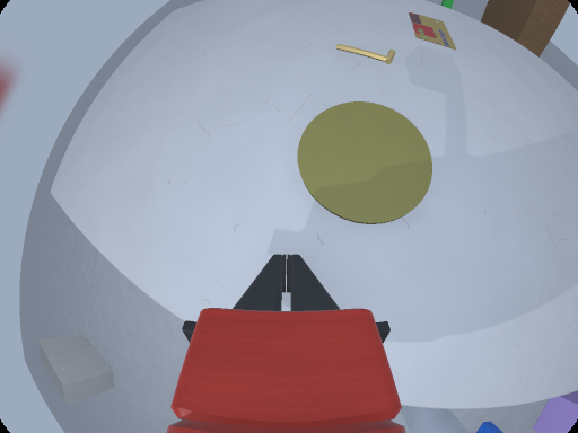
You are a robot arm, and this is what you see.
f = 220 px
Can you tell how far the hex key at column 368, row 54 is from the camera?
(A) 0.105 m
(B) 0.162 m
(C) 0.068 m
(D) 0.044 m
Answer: B
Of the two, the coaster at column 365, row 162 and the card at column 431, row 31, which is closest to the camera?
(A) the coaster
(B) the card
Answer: A
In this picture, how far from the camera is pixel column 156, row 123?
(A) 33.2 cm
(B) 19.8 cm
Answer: B
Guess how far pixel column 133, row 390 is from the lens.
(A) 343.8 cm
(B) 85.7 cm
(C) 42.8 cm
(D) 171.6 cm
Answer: B
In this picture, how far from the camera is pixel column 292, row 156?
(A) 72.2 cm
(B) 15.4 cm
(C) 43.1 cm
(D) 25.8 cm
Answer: B
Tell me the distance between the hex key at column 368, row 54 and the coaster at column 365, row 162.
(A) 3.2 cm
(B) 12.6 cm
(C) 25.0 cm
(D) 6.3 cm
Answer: B
